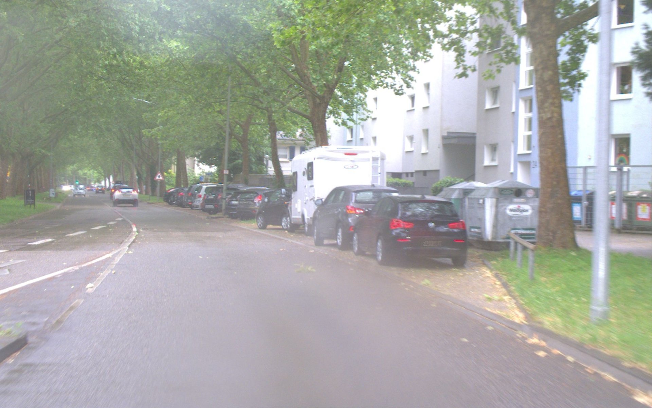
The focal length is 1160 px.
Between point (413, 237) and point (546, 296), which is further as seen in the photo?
point (413, 237)

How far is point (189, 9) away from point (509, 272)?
29501 millimetres

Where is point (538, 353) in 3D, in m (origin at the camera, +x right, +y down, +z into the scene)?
(1.99, 1.41, 10.76)

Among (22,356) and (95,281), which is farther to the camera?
(95,281)

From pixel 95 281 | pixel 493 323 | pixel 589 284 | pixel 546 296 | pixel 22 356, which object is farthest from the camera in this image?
pixel 95 281

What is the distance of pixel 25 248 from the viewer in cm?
2549

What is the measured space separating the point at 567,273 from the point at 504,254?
17.3 ft

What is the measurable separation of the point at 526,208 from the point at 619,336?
15.7 m

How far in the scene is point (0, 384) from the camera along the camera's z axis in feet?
28.6

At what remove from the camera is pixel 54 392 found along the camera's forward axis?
8.27 meters

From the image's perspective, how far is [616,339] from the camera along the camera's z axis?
1048cm

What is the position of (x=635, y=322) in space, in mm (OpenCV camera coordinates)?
(3123, 1225, 11675)

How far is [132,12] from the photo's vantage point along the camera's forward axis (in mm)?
42253

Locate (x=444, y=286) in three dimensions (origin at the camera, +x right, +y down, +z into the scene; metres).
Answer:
(1.82, 1.30, 17.54)

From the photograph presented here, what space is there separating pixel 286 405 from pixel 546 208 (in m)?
19.0

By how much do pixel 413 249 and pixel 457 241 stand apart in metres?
0.88

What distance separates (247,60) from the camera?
175ft

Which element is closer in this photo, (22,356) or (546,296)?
(22,356)

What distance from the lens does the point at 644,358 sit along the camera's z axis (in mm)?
9405

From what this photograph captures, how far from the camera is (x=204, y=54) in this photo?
62307 mm

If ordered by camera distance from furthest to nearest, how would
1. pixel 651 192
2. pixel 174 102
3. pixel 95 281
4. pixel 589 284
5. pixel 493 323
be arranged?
pixel 174 102
pixel 651 192
pixel 95 281
pixel 589 284
pixel 493 323

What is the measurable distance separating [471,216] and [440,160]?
134 ft

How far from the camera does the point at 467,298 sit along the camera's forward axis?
15.5 meters
